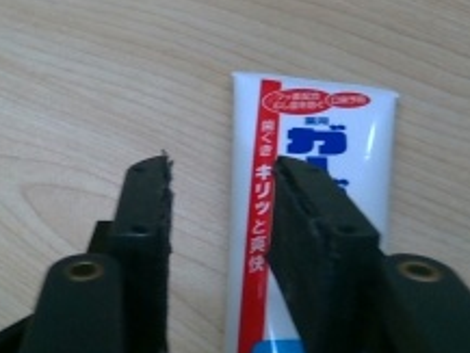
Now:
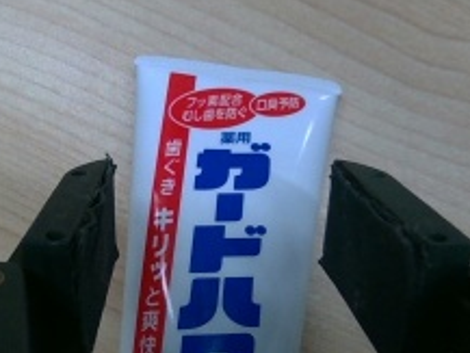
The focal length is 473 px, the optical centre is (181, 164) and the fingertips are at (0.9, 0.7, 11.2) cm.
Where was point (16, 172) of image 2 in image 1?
[133, 159]
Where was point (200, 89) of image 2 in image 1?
[285, 89]
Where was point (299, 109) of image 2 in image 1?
[366, 103]
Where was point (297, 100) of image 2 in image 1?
[364, 98]
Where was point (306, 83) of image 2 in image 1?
[369, 89]
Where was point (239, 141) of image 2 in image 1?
[320, 123]
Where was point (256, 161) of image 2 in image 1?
[335, 136]
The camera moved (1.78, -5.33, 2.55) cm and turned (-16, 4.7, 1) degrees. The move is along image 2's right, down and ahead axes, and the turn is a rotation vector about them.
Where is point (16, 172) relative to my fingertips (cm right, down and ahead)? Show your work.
Match in image 1: (133, 159)
Lens distortion: small
With the camera's turn undone = (133, 159) rotated by (16, -4.7, -1) degrees = (89, 23)
Shift in y = 23 - 172 = -149 px
Pixels from centre = 23 - 164 = -141 px
Depth = (focal length * move down - pixels from centre * move ahead) / shift = (473 * (-5.33) - (-141) * 2.55) / (-149) = (-2521.09 - (-359.55)) / (-149) = -2161.54 / (-149) = 14.5 cm
Right of the camera = (x - centre x) * depth / focal length = (16 - 181) * 14.5 / 473 = -5.1 cm
Down from the camera = (y - centre y) * depth / focal length = (172 - 164) * 14.5 / 473 = 0.2 cm
Offset = (right, down, depth) - fingertips = (-5.1, 0.2, 14.5) - (0.9, 0.7, 11.2) = (-6.0, -0.5, 3.3) cm
Between the fingers? no
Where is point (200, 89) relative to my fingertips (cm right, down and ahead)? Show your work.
Match in image 1: (285, 89)
Lens distortion: small
With the camera's turn undone = (285, 89) rotated by (16, -4.7, -1) degrees = (249, -56)
Shift in y = -56 - 89 = -145 px
Pixels from centre = -56 - 164 = -220 px
Depth = (focal length * move down - pixels from centre * move ahead) / shift = (473 * (-5.33) - (-220) * 2.55) / (-145) = (-2521.09 - (-561)) / (-145) = -1960.09 / (-145) = 13.5 cm
Right of the camera = (x - centre x) * depth / focal length = (200 - 181) * 13.5 / 473 = 0.5 cm
Down from the camera = (y - centre y) * depth / focal length = (89 - 164) * 13.5 / 473 = -2.1 cm
Offset = (right, down, depth) - fingertips = (0.5, -2.1, 13.5) - (0.9, 0.7, 11.2) = (-0.4, -2.8, 2.3) cm
Between the fingers? no
